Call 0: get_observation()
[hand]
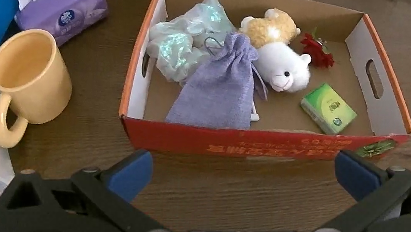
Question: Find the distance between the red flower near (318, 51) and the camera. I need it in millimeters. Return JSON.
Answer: {"answer_mm": 408}

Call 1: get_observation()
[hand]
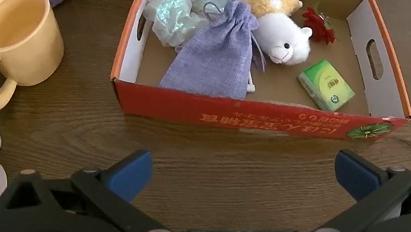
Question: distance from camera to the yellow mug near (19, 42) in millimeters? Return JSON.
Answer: {"answer_mm": 226}

